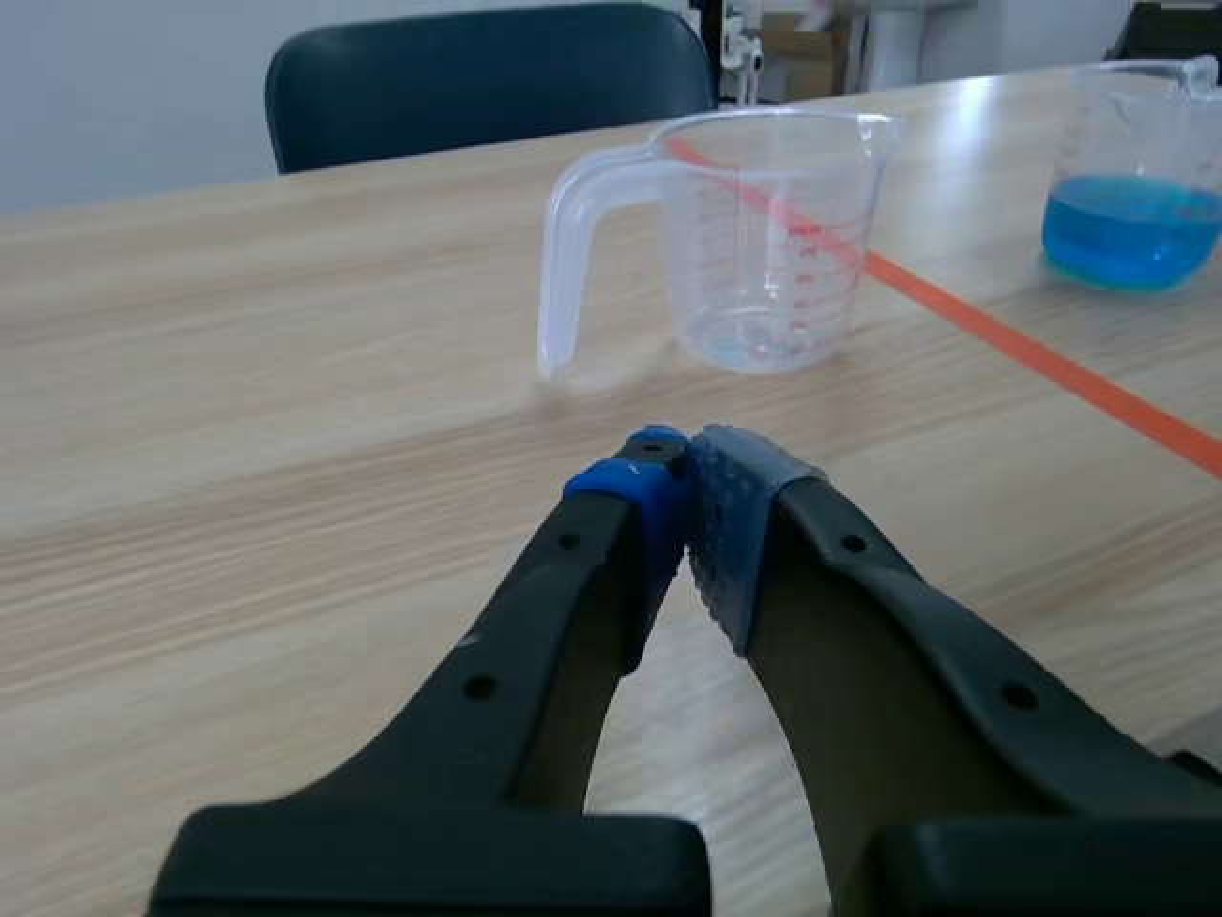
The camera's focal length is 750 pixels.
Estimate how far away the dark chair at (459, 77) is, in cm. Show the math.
Physical span ≈ 43.4 cm
Edges: (266, 106), (701, 43)
Apparent span = √((701 − 266)² + (106 − 43)²) = 440 px
Distance = focal length × physical span / apparent span = 750 × 43.4 / 440 = 74.0 cm
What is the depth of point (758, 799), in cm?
17.1
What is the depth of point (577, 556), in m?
0.097
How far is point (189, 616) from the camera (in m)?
0.221
